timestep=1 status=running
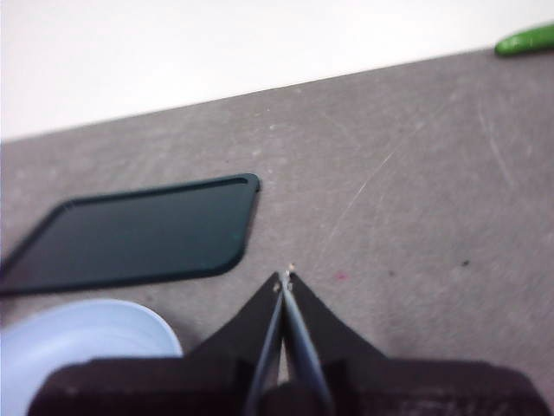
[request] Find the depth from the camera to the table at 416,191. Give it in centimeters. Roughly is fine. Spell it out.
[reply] thirty-seven centimetres
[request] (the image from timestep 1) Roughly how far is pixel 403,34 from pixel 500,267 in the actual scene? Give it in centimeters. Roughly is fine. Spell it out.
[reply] fifty-four centimetres
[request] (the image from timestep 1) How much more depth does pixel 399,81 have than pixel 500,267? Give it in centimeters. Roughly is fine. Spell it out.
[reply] thirty-seven centimetres
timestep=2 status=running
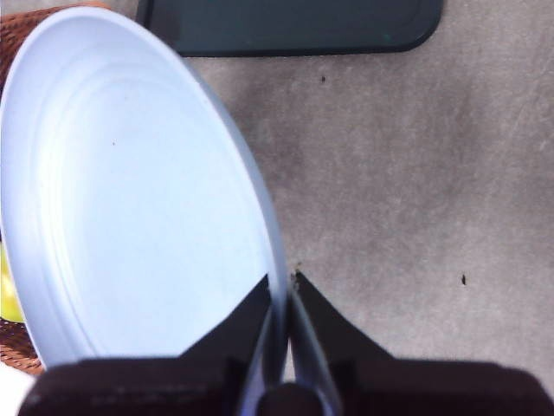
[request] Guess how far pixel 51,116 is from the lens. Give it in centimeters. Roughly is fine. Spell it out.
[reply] twenty centimetres
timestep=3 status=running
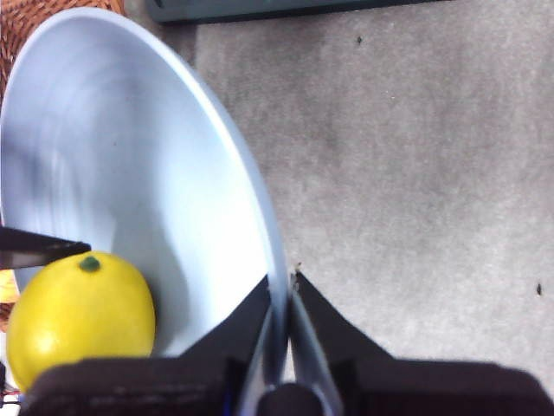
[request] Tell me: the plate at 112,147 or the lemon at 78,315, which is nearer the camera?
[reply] the lemon
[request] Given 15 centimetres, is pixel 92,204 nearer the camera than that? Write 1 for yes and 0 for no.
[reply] 0
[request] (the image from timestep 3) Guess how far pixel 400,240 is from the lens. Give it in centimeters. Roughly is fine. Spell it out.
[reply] twenty-three centimetres
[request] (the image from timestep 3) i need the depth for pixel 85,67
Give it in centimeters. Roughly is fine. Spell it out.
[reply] seventeen centimetres
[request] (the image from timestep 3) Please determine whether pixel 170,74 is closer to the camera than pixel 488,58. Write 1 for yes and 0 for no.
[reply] 1
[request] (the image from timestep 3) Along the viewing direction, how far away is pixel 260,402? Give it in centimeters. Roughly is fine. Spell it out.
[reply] seven centimetres
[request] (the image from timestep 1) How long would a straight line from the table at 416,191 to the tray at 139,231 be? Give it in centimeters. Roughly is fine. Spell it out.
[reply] twenty-eight centimetres
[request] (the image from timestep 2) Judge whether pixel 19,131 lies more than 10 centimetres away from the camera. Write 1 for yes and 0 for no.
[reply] 1
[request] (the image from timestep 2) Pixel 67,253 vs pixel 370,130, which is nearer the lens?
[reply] pixel 67,253
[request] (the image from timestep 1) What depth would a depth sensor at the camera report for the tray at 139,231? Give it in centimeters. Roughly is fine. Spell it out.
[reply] forty-one centimetres
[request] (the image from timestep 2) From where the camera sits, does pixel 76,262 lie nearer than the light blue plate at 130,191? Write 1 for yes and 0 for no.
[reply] 0
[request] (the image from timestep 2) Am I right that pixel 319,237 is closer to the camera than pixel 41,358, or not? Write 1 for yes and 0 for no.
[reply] 0
